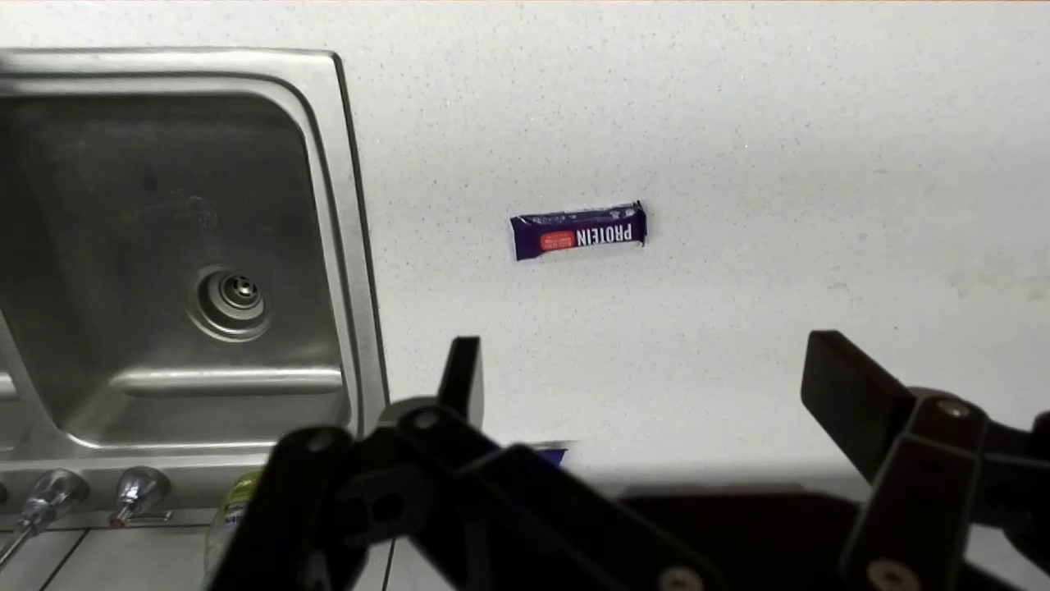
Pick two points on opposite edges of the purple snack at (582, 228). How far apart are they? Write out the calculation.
Real size ≈ 13.8 cm
Edge pixels: (514, 238), (646, 220)
Size in pixels = √((646 - 514)² + (238 - 220)²) = 133 px
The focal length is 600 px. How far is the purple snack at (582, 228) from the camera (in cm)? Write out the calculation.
Depth = focal length · real size / size in pixels = 600 · 13.8 / 133 = 62.3 cm
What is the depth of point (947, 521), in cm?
7.8
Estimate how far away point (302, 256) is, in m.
0.771
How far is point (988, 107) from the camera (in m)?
0.599
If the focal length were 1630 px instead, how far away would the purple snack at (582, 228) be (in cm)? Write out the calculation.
Depth = focal length · real size / size in pixels = 1630 · 13.8 / 133 = 169.1 cm
